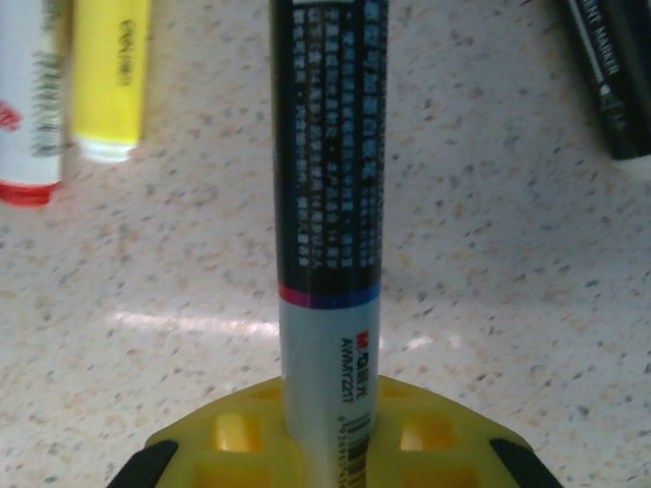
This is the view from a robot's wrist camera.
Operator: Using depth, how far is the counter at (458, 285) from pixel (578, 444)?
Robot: around 71 mm
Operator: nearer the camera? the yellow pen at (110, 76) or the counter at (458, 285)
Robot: the yellow pen
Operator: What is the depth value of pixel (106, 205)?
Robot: around 118 mm
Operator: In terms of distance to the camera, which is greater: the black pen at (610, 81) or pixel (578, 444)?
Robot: pixel (578, 444)
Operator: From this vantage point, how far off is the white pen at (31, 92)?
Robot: around 98 mm
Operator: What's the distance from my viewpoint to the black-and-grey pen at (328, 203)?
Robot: around 52 mm
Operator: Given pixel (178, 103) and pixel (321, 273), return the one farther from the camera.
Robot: pixel (178, 103)
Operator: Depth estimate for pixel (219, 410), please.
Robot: around 72 mm
